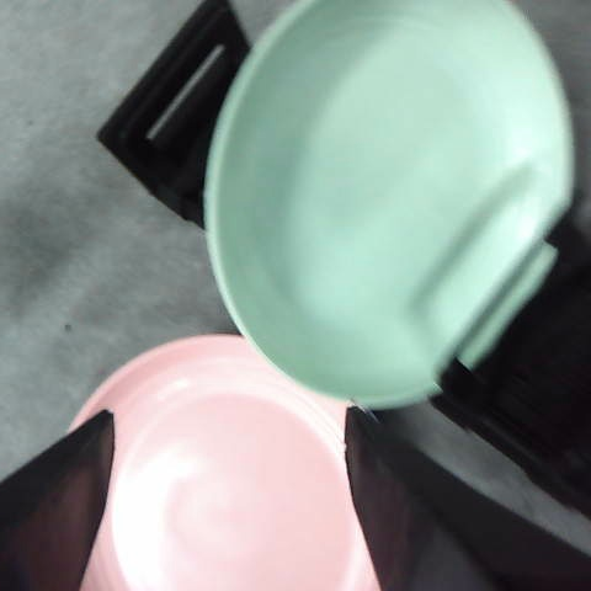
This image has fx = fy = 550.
how far forward along the gripper's axis is the pink plate at x=229, y=498 relative to the finger tips
A rough figure will do.

Approx. 15 cm

Is the green plate at x=390, y=172 to the gripper's left or to its right?

Right

How far does the hand have to reach forward to get level with the green plate at x=390, y=172? A rough figure will do.

Approx. 19 cm

